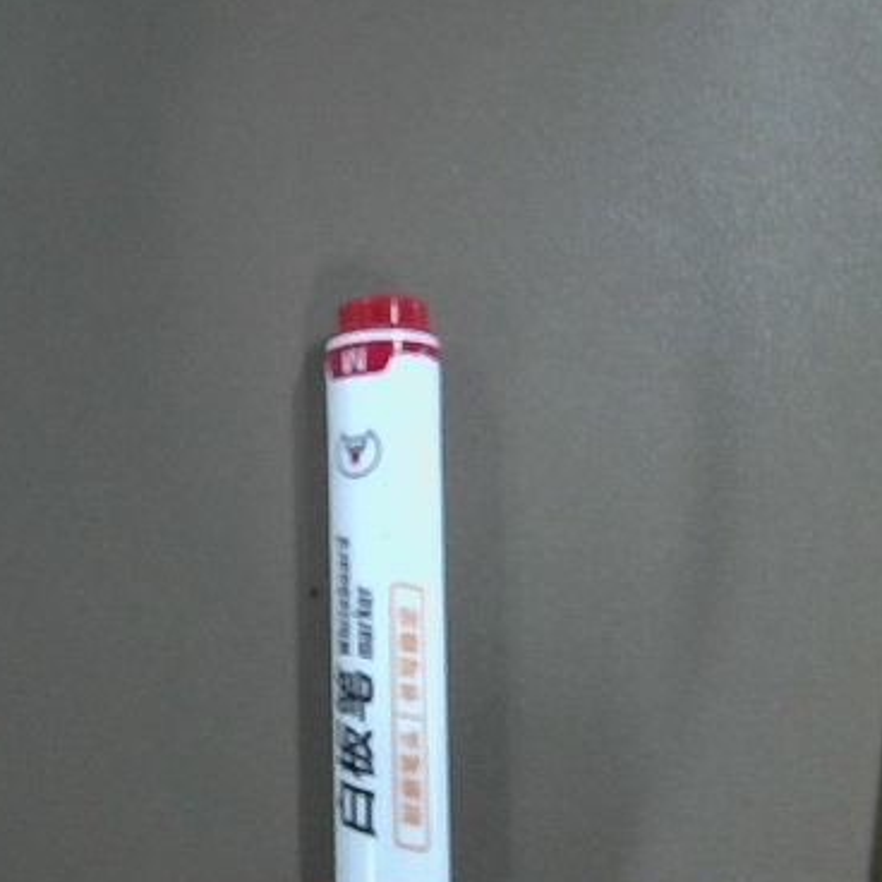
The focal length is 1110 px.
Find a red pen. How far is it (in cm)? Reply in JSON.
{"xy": [389, 715], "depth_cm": 13.7}
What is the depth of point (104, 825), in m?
0.156
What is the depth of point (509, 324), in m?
0.163
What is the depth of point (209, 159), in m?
0.164
